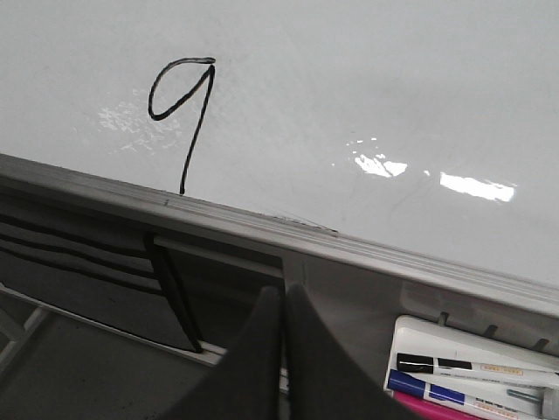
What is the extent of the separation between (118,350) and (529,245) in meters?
1.113

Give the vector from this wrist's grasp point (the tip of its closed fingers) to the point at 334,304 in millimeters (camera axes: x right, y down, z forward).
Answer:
(51, 73, 312)

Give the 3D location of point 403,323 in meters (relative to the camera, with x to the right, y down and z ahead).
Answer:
(0.112, 0.113, 0.399)

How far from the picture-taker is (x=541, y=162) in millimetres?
251

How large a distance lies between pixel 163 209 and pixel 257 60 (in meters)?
0.131

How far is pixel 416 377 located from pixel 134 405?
878 millimetres

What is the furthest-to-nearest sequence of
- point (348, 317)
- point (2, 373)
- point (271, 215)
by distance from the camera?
point (2, 373)
point (348, 317)
point (271, 215)

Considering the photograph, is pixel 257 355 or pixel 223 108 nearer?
pixel 257 355

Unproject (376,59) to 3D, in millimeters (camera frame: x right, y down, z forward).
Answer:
(59, -89, 271)

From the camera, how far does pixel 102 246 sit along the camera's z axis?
1.631 ft

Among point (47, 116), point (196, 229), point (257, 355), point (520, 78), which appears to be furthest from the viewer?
point (47, 116)

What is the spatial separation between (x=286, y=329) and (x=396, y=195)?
197 mm

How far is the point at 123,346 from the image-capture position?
1143 mm

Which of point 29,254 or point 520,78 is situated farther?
point 29,254

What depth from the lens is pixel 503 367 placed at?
375 mm

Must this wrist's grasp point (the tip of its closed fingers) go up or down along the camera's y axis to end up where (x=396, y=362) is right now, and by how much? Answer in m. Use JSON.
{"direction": "down", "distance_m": 0.113}

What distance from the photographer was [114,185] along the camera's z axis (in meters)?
0.344

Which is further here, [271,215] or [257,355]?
[271,215]

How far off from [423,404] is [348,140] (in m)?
0.238

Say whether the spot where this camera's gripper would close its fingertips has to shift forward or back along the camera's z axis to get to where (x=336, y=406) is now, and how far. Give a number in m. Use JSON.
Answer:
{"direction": "back", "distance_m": 0.053}

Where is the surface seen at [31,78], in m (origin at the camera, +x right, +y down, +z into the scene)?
(-0.208, -0.101, 0.356)

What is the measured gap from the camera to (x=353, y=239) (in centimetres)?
29.0

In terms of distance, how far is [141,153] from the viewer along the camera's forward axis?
33.4cm

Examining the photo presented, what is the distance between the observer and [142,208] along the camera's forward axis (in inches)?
13.11

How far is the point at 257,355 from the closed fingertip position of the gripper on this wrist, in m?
0.039

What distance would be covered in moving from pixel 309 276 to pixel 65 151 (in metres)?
0.238

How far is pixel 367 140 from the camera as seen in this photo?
11.02 inches
